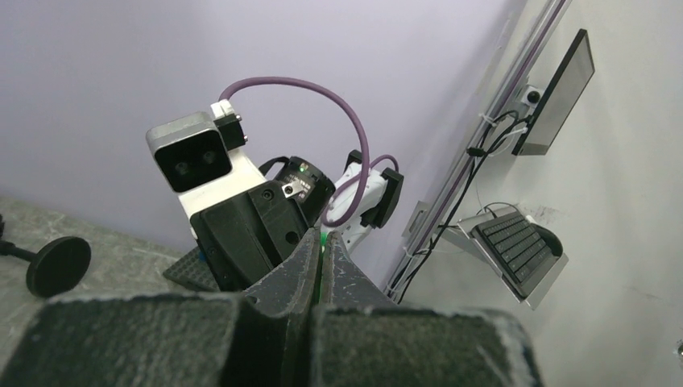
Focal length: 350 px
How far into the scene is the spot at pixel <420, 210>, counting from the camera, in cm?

Its depth is about 85.6 cm.

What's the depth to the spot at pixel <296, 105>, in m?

The depth is 0.727 m.

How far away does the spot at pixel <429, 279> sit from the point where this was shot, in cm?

108.7 cm from the camera.

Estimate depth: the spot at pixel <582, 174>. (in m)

Maybe 0.967 m.

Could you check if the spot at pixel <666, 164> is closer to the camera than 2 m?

Yep

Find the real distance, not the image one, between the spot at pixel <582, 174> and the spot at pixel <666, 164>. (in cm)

Around 23.1 cm, point to point.

